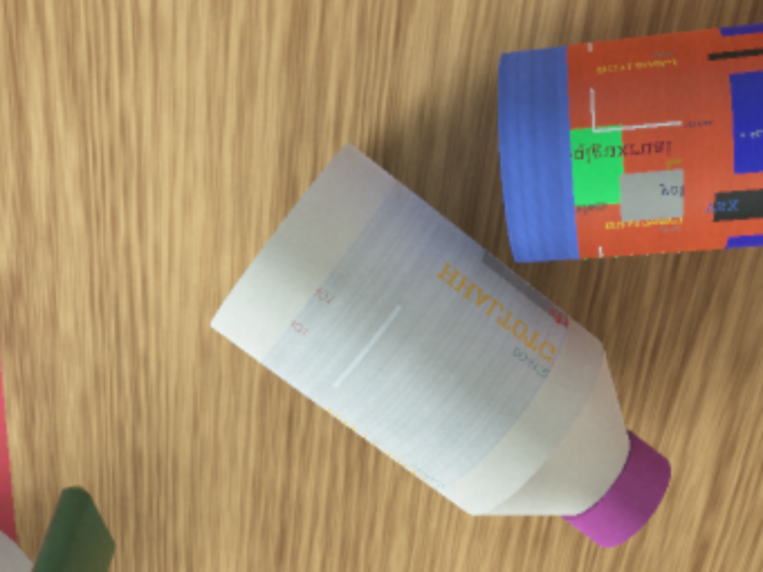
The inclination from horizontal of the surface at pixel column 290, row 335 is 12 deg.
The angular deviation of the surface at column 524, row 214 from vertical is 75 deg.
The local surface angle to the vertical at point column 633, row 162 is 83 deg.
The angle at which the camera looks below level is 65 deg.
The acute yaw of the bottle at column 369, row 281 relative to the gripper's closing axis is 38 deg.
